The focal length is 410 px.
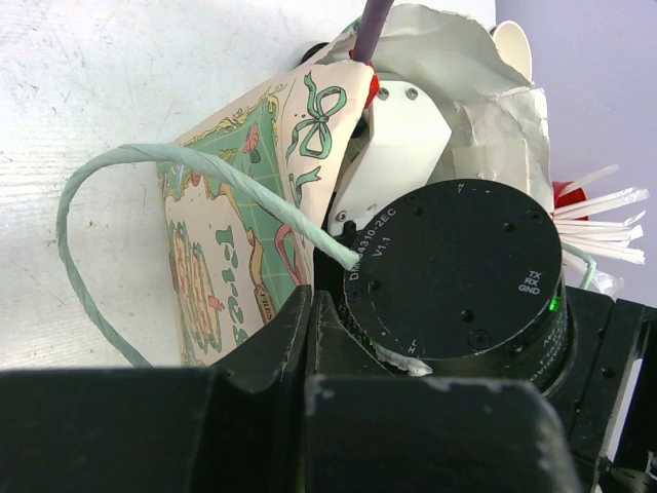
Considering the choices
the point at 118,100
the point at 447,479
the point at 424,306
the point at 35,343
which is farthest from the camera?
the point at 118,100

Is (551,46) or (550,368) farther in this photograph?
(551,46)

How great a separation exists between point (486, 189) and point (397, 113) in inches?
2.17

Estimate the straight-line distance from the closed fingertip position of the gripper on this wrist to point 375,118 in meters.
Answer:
0.076

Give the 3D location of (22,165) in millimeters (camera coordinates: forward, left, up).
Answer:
(281, 215, 60)

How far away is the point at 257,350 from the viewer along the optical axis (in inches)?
3.43

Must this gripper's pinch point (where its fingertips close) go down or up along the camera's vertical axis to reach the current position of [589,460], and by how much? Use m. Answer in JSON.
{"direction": "down", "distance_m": 0.047}

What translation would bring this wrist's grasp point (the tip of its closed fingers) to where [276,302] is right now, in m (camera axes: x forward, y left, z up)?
(0.034, 0.018, -0.006)

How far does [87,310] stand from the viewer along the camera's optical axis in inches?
12.11

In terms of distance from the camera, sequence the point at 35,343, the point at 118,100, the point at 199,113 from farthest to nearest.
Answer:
the point at 199,113 > the point at 118,100 > the point at 35,343

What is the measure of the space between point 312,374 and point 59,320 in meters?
0.305

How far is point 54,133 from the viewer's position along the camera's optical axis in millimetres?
292

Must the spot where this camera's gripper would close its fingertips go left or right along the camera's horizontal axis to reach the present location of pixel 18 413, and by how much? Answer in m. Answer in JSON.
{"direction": "left", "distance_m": 0.019}

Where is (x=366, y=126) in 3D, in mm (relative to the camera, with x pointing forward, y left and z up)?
(171, -17, 53)

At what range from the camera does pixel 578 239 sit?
1.697 feet

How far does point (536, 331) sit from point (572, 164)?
24.65 inches

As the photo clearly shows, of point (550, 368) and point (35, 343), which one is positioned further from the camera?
point (35, 343)

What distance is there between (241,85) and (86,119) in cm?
13.8

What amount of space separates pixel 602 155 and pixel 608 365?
0.588 meters

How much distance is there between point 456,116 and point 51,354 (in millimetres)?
323

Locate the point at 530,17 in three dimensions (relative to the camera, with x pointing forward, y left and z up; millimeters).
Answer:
(641, -328, 374)

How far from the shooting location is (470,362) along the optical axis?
113 mm

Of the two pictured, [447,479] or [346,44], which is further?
[346,44]

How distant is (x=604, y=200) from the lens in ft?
1.647

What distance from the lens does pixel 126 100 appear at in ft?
1.048

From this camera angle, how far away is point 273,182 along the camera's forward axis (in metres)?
0.164

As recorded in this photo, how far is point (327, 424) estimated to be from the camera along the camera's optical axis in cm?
3.1
